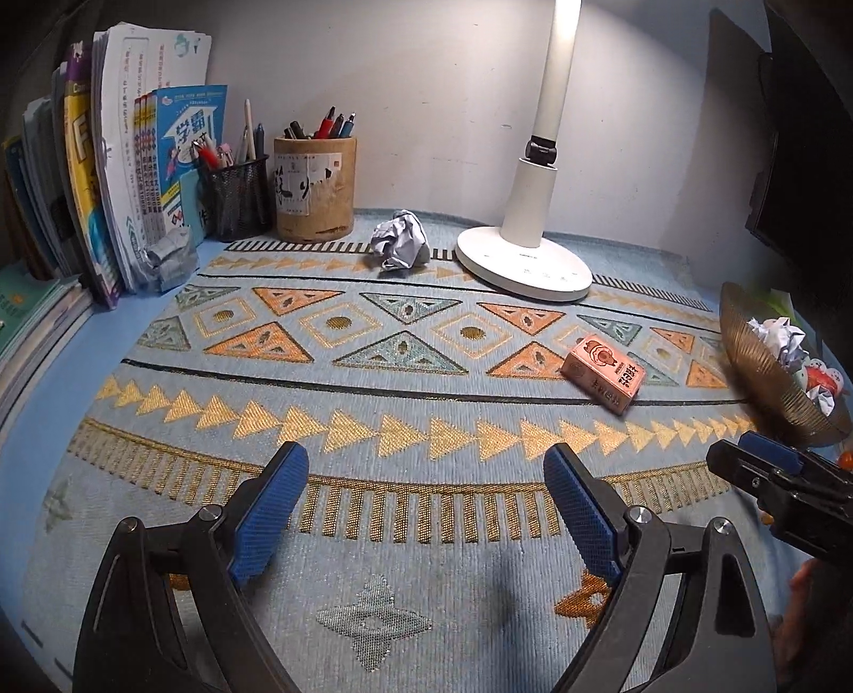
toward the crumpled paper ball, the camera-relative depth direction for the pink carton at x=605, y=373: farther
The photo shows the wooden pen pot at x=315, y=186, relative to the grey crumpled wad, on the right.
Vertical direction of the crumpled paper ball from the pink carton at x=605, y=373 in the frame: up
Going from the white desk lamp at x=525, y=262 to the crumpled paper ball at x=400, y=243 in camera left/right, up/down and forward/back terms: 13 cm left, 1 cm up and 3 cm back.
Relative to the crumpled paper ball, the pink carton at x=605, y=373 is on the right in the image.
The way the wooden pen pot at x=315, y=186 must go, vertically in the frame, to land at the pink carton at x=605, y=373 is down.
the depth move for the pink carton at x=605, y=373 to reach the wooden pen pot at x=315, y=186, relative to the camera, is farther
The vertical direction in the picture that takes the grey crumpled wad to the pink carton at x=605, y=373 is down.
